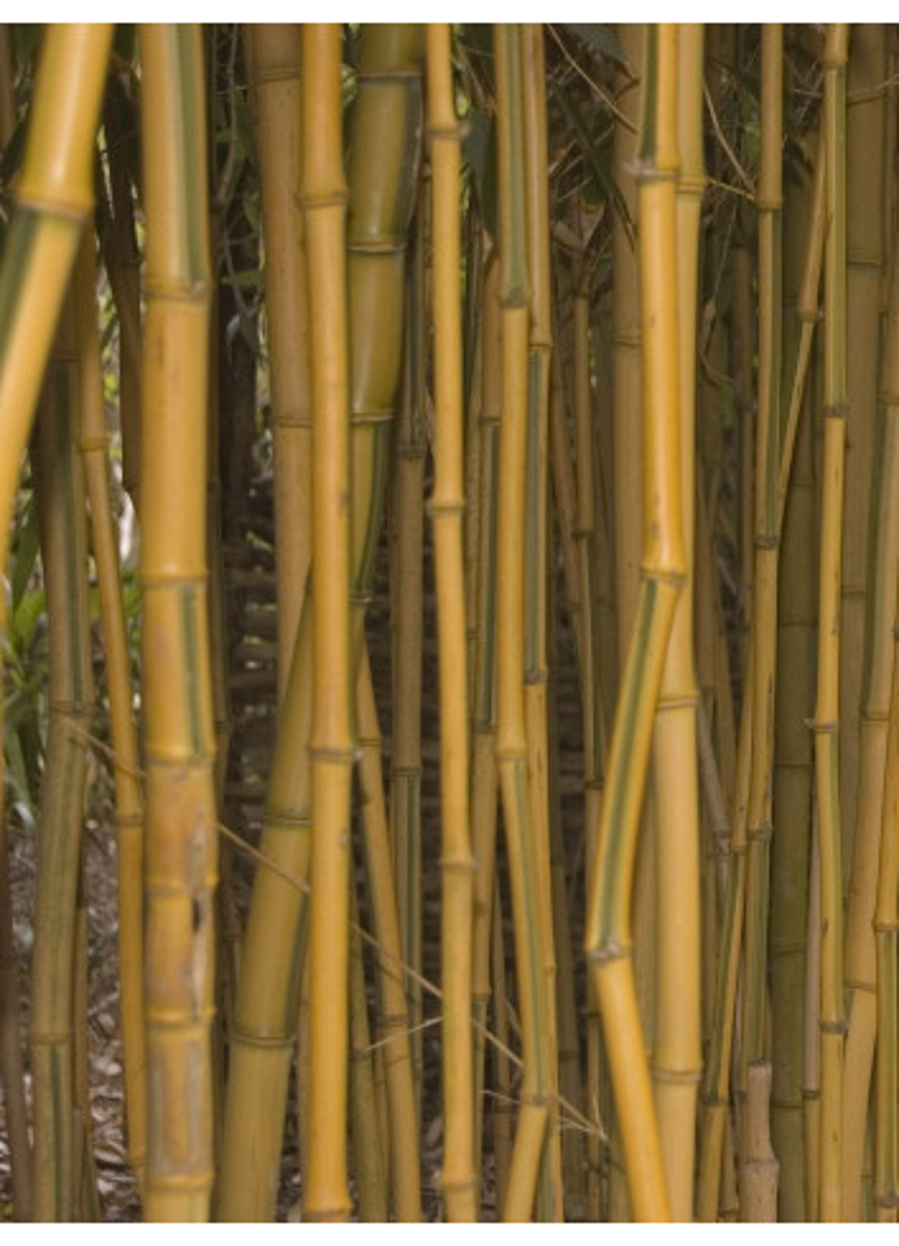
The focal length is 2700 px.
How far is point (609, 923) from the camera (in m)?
1.746
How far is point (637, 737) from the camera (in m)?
1.741
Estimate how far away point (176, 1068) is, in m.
1.724
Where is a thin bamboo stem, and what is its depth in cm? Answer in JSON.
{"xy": [182, 638], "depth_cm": 170.0}
